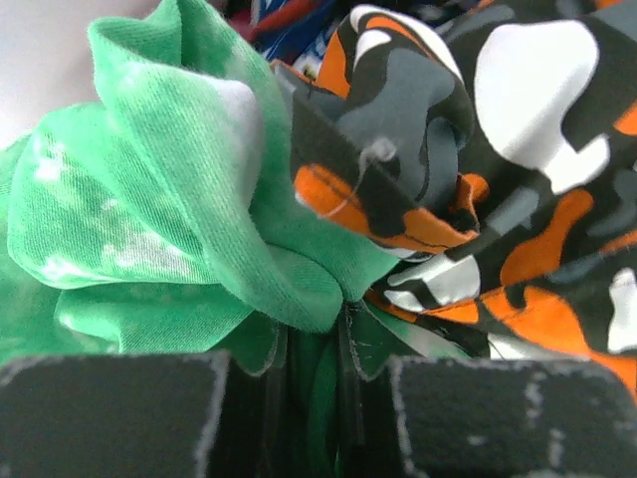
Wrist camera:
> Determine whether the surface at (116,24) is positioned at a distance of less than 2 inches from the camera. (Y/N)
N
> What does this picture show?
It shows a close-up of dark gripper fingers at crumpled fabric, with mottled green cloth on the left and orange, black, grey and white patterned cloth on the right.
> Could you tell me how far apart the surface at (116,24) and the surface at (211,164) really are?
A straight line from the surface at (116,24) to the surface at (211,164) would be 1.5 inches long.
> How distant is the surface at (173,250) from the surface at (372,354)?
The direct distance between the surface at (372,354) and the surface at (173,250) works out to 2.1 inches.
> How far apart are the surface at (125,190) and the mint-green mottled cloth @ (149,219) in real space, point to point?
The segment joining the surface at (125,190) and the mint-green mottled cloth @ (149,219) has a length of 0.3 inches.
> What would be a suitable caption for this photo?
A gripper closes on a bunched green cloth beside a camouflage-patterned one.
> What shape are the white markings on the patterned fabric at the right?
Irregular, rounded blobs
